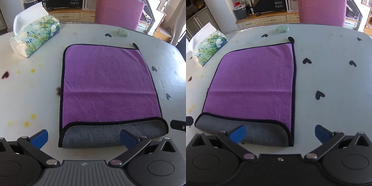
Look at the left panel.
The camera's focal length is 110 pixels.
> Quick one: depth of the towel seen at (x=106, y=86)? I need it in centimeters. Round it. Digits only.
29
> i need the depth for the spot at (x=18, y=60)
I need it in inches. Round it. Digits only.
11
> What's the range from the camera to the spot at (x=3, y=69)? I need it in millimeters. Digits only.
264
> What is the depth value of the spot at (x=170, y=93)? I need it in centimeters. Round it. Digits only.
33
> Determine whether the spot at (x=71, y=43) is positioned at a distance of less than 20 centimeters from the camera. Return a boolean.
false
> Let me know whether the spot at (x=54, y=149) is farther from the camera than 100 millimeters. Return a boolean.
true
